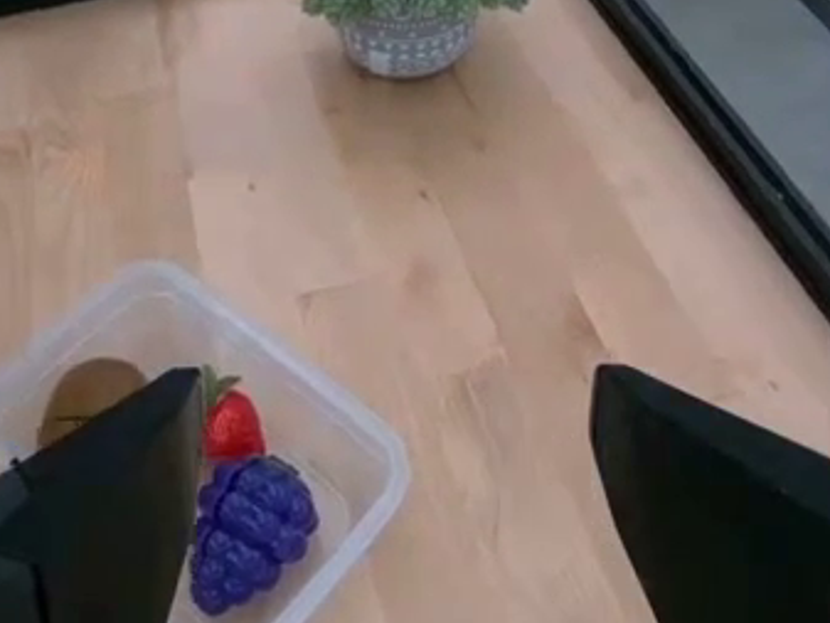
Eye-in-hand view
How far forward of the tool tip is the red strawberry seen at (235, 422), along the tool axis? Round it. 21 cm
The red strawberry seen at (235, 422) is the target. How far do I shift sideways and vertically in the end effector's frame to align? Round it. 5 cm to the left, 13 cm down
